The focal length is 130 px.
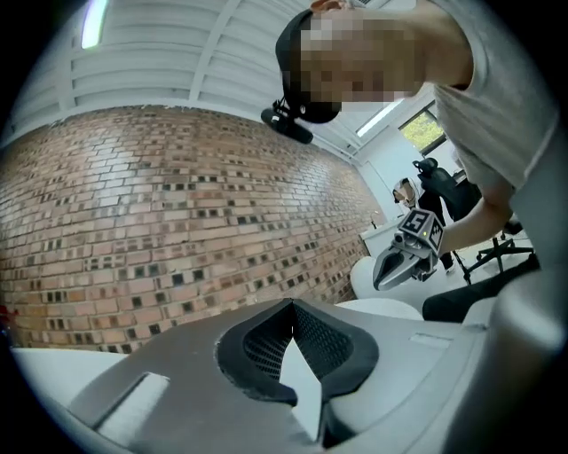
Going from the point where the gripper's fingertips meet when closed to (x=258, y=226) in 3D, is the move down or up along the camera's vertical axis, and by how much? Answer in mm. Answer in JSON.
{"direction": "up", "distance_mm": 61}

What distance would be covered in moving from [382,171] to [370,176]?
0.280 metres

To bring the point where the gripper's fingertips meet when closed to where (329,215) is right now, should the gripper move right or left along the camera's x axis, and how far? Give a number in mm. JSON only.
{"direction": "right", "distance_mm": 417}

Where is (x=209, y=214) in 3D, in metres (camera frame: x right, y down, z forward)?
(-0.404, -0.072, 0.641)

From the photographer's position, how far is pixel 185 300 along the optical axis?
16.48 inches

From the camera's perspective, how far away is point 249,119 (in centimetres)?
144.5

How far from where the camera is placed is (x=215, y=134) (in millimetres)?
954

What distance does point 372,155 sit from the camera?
2483mm

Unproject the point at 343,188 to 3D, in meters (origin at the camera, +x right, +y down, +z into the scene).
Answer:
(0.872, -0.597, 1.888)

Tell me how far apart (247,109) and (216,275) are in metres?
1.978

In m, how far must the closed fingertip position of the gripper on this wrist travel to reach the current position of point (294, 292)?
0.662

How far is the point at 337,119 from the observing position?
1899 mm

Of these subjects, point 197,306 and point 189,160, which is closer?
point 197,306

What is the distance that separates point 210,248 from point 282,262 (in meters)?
0.390

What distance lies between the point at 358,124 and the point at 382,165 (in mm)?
991

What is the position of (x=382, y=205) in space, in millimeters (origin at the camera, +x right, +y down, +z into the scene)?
(2076, -490, 2520)

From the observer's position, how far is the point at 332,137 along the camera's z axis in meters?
2.238

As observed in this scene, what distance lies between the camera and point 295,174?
130.3cm

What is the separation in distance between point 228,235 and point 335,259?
0.812m

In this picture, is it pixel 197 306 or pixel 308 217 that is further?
pixel 308 217

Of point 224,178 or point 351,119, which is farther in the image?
point 351,119

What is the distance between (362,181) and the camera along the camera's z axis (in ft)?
8.998

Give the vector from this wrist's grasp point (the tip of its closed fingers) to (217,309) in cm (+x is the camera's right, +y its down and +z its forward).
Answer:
(-29.2, 28.9, 36.0)

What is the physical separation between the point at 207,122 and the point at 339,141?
245.5cm

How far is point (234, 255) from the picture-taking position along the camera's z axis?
24.50 inches

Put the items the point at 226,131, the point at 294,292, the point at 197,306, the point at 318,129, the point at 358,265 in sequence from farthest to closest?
the point at 318,129
the point at 226,131
the point at 358,265
the point at 294,292
the point at 197,306

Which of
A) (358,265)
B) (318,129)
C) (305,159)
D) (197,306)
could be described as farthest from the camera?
(318,129)
